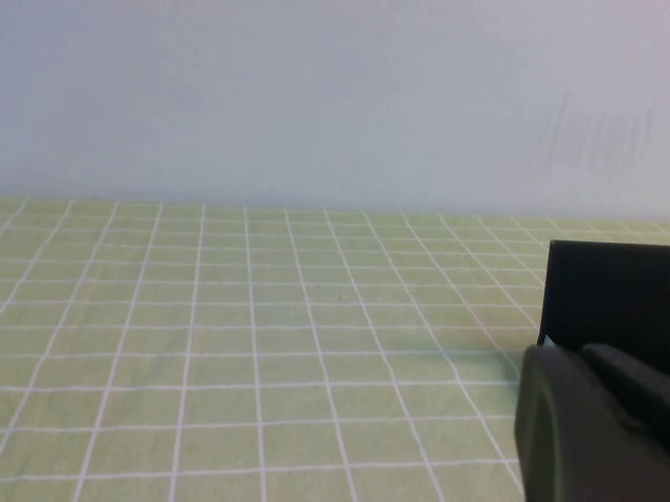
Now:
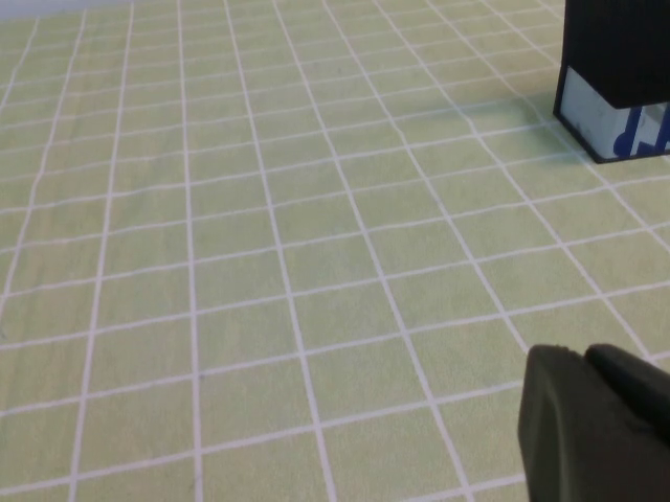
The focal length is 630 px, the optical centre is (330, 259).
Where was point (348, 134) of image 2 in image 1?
[341, 361]
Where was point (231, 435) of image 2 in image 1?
out of view
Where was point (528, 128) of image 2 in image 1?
[506, 383]
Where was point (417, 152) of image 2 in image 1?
[403, 389]
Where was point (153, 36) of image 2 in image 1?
[175, 236]
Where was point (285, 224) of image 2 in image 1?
[271, 445]
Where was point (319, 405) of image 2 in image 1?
out of view
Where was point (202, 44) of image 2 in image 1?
[219, 251]
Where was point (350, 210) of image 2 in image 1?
[335, 441]
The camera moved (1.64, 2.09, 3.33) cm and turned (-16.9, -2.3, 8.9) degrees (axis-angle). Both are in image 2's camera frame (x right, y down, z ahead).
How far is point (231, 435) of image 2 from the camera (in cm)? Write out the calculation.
In image 1: out of view, so can't triangulate
Depth by eye ≈ 27.3 cm
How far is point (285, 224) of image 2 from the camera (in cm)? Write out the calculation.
In image 1: (271, 445)
Lens distortion: small
With the camera's turn undone = (271, 445) rotated by (16.9, 2.3, -8.9) degrees = (313, 259)
Shift in y = 259 - 224 = 35 px
Pixels from centre = 259 - 259 = 0 px
Depth = (focal length · move down - pixels from centre · move ahead) / shift = (630 · 2.09 - 0 · 3.33) / 35 = (1316.7 - 0) / 35 = 1316.7 / 35 = 37.6 cm
